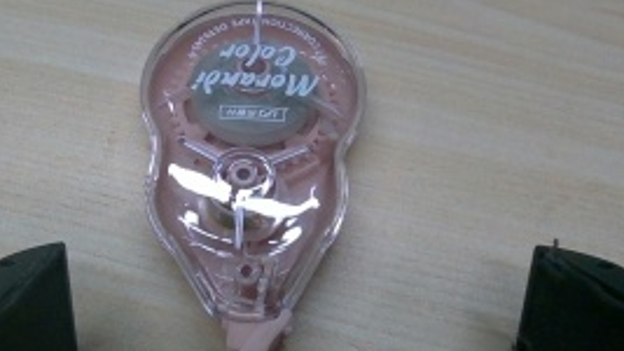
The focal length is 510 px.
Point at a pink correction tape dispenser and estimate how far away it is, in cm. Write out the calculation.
Pixel: (253, 87)
Edges: (149, 175), (342, 210)
Size in pixels = √((342 − 149)² + (210 − 175)²) = 196 px
Physical size ≈ 4.2 cm
Depth = focal length × physical size / size in pixels = 510 × 4.2 / 196 = 10.9 cm
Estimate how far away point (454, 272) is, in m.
0.11
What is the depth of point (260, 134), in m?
0.11
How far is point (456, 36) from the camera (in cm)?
14.2
